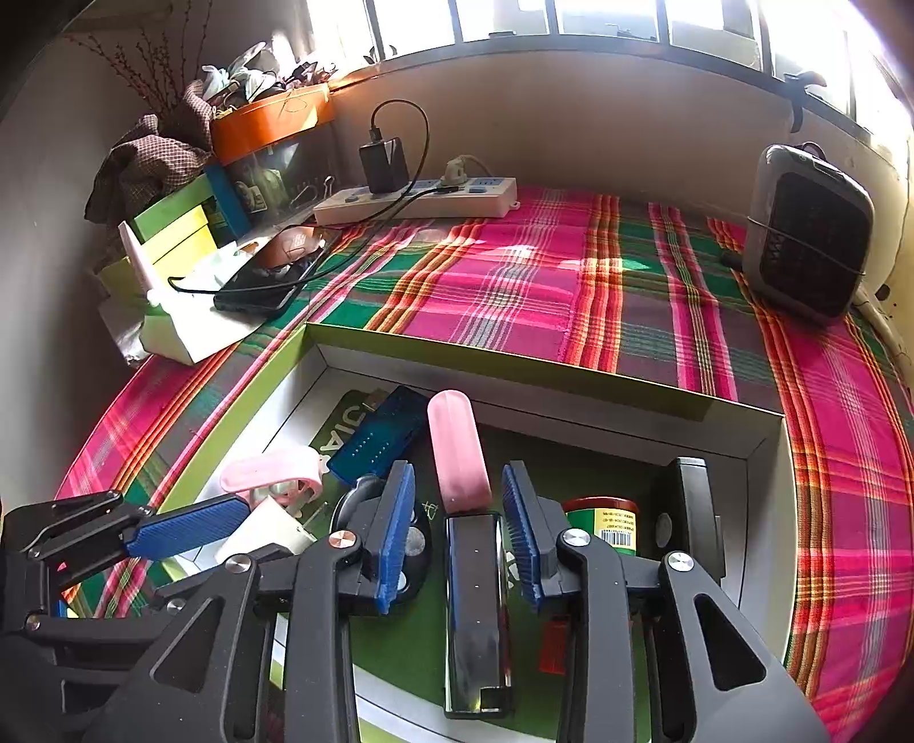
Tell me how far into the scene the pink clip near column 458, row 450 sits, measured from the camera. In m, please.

I'd estimate 0.127 m.

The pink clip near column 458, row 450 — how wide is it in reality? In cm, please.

I'd estimate 1.8 cm.

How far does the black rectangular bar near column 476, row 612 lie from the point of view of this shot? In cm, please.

Roughly 9.8 cm from the viewpoint.

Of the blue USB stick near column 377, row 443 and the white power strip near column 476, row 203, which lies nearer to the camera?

That's the blue USB stick.

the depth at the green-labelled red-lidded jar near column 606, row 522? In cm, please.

9.3 cm or so.

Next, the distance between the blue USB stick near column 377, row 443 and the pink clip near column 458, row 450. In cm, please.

I'd say 3.8 cm.

